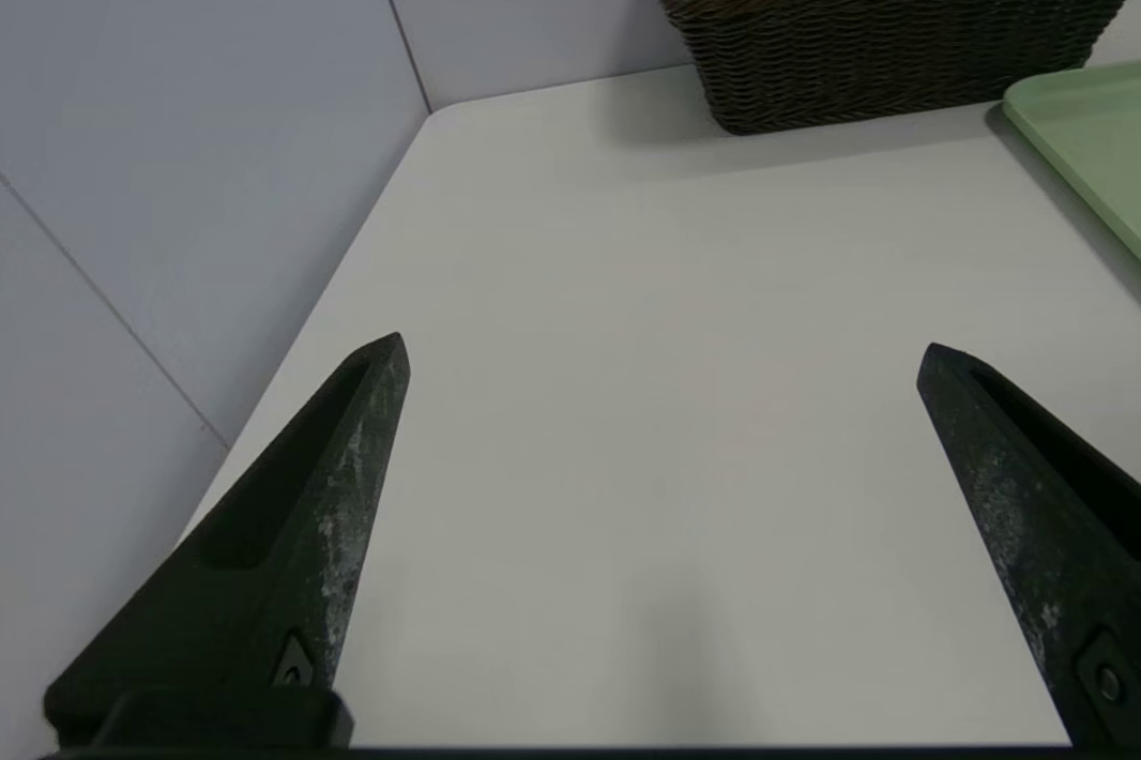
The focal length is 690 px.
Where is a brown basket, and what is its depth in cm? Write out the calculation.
Position in the image: (817, 57)
Endpoints: (696, 61), (1083, 61)
Span in pixels = 1083 - 696 = 387 px
Real span ~ 24.2 cm
Depth = focal length * real span / span in pixels = 690 * 24.2 / 387 = 43.1 cm
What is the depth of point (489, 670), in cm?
22.5
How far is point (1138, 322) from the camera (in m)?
0.284
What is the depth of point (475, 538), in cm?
26.6
